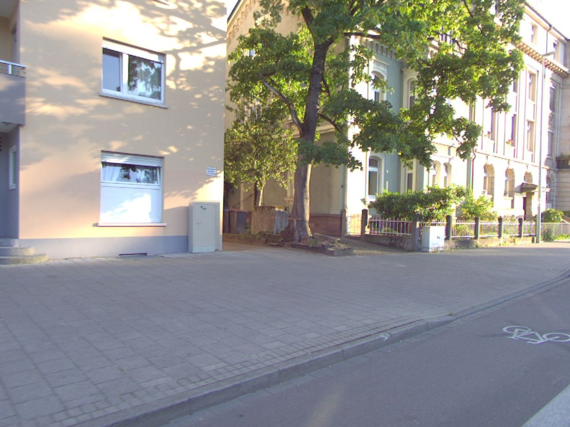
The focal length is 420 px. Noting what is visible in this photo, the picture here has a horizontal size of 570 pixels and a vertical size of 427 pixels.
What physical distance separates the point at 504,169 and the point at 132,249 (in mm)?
27841

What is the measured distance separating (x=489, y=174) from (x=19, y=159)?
2911 cm

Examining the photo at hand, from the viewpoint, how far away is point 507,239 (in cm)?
2180

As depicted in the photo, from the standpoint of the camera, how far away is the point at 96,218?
1033 cm

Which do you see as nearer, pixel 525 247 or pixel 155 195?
pixel 155 195

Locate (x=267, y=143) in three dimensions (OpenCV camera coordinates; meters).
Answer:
(-0.72, -2.71, 17.07)

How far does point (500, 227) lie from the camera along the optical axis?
21590 mm

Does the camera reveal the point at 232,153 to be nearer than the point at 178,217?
No

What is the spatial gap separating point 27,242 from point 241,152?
9949mm

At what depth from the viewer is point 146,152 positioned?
439 inches

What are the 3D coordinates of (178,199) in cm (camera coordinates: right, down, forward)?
(-305, -40, 1191)

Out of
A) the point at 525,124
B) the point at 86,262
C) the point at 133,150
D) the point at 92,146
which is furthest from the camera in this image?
the point at 525,124

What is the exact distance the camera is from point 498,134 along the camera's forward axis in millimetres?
30070

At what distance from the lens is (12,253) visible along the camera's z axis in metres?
8.76

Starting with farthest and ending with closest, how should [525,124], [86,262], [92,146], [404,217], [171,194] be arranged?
[525,124] > [404,217] > [171,194] > [92,146] > [86,262]

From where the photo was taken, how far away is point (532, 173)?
35.0 meters

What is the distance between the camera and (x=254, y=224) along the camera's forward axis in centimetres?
1661

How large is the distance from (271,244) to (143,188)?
5516mm

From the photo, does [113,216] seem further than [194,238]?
No

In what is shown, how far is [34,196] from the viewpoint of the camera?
934 centimetres

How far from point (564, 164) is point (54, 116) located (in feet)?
136

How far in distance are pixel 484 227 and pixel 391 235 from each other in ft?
19.2

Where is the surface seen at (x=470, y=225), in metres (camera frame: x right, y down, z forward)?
(8.48, 0.57, 20.37)
